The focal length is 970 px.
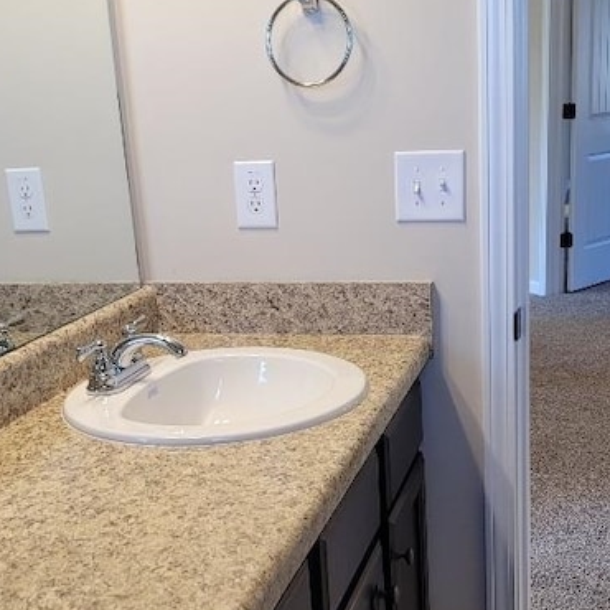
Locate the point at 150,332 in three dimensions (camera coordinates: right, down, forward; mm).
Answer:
(-290, 52, 1846)

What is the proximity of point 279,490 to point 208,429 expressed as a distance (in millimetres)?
220

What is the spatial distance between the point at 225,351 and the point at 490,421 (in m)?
0.49

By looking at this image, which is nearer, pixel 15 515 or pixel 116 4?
pixel 15 515

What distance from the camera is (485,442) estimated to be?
174 centimetres

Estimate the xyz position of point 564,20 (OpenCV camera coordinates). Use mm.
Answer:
(1465, -1595, 5596)

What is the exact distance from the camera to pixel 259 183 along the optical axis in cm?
176

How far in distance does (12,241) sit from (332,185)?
0.55 m

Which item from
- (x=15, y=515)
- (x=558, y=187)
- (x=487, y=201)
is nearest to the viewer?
(x=15, y=515)

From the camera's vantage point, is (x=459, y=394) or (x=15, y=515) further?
(x=459, y=394)

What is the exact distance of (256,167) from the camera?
1761 mm

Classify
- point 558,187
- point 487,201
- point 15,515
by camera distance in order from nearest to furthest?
point 15,515
point 487,201
point 558,187

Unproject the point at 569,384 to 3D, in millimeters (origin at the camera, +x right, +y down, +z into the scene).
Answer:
(1150, 347, 4185)

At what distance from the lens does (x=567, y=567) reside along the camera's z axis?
2.56 meters

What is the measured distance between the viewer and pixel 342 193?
1.73m

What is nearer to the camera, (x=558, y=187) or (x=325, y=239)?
(x=325, y=239)

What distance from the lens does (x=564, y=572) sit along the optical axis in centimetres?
254

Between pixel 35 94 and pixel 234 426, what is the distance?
28.9 inches

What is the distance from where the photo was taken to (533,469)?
3235 millimetres

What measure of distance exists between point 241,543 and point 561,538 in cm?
199

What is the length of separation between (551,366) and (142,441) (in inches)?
137

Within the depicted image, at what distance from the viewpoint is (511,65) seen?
1592 mm

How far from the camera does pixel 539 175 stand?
5794 mm
